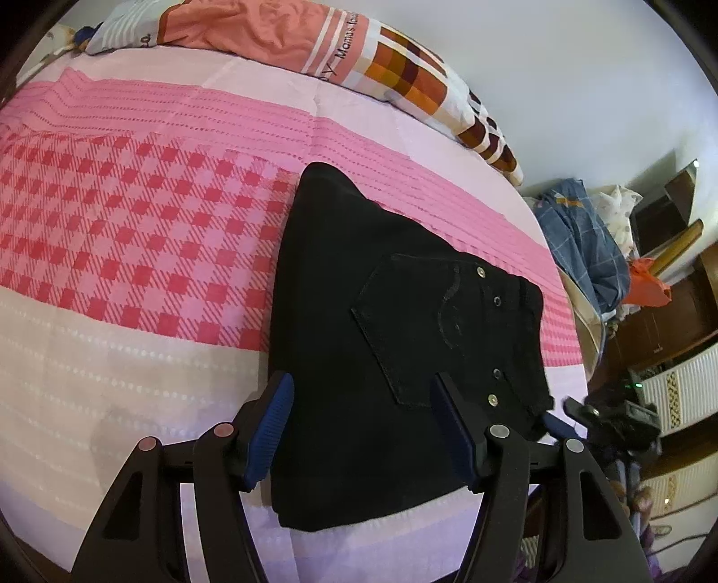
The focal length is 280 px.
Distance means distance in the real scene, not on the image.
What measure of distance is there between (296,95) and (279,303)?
31.9cm

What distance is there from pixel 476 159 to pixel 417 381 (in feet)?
1.921

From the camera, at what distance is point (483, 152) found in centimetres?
55.0

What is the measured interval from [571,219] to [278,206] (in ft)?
3.175

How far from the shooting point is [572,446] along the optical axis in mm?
58

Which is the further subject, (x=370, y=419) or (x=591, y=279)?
(x=591, y=279)

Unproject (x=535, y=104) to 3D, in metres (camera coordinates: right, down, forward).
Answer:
(0.501, -0.565, 0.511)

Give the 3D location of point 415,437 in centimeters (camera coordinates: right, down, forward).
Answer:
(3.6, 8.7, 16.1)

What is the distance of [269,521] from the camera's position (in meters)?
0.116

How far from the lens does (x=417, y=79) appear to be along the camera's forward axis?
373mm

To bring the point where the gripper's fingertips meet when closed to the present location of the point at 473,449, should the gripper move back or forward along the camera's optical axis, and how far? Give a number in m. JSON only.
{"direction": "back", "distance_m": 0.063}

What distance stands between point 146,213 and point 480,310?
281 millimetres

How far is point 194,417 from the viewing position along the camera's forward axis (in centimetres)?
12.2

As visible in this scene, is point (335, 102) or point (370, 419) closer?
point (370, 419)

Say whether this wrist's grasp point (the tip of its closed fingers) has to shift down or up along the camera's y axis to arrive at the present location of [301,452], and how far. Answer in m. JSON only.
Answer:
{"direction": "down", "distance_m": 0.044}

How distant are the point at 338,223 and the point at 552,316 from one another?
47.2 cm

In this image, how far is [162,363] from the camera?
123 mm

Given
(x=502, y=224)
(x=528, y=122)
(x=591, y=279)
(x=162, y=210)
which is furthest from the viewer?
(x=591, y=279)

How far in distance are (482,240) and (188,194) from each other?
1.226 ft

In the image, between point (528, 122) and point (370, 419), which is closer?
point (370, 419)

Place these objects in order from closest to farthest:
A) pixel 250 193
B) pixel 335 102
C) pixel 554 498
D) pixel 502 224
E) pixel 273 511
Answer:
pixel 554 498, pixel 273 511, pixel 250 193, pixel 335 102, pixel 502 224

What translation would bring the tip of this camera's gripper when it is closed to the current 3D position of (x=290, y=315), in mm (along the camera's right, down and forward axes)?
(-40, -27, 26)

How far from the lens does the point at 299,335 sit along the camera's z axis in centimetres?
15.3

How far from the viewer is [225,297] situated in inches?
6.25

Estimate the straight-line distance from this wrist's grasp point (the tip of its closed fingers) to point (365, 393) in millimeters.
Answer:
33

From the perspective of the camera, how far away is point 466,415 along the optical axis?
8.3cm

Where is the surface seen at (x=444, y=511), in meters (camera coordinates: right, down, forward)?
(0.070, 0.171, 0.170)
